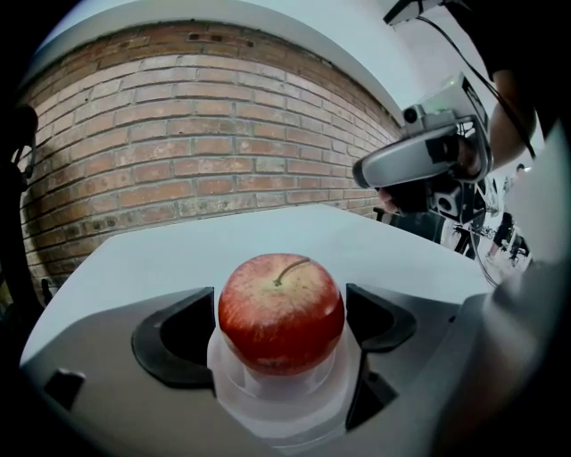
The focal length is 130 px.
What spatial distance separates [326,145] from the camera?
518mm

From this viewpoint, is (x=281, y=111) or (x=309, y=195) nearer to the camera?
(x=281, y=111)

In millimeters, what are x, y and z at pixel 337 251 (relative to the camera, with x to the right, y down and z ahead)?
(97, 45, 237)

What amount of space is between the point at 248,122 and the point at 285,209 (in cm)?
31.4

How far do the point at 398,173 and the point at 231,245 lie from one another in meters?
0.265

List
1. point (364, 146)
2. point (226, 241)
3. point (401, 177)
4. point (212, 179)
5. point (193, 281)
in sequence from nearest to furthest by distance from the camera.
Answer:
point (401, 177) → point (193, 281) → point (226, 241) → point (212, 179) → point (364, 146)

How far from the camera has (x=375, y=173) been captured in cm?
8.5

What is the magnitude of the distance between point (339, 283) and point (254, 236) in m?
0.194

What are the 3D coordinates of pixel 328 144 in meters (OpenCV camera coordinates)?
(0.190, -0.362, 0.520)

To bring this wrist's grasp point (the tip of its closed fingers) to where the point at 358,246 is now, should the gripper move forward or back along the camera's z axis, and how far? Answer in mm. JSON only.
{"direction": "forward", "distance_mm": 140}

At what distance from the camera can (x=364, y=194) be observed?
2.591 ft

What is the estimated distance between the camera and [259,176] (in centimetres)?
42.1

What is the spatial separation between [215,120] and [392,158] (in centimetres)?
43.3

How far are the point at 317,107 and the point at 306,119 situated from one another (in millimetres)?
88

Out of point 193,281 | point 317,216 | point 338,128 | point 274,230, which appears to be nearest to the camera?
point 193,281

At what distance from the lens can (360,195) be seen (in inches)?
30.30

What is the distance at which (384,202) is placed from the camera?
0.433ft

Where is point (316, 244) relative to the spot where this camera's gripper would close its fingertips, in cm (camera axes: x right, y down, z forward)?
(5.4, -1.9, 15.2)

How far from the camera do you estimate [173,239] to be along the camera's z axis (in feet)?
0.824

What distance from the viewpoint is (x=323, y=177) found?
0.563 metres

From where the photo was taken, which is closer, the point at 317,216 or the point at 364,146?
the point at 317,216

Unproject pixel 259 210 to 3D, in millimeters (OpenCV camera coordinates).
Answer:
(-90, -58, 460)

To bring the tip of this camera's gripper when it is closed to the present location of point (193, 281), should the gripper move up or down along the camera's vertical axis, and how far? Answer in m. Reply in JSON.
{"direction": "down", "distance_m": 0.022}

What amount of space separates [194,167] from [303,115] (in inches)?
16.65

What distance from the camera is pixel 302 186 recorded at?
1.716 ft

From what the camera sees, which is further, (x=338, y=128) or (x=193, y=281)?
(x=338, y=128)

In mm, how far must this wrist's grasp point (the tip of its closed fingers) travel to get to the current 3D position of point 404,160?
130
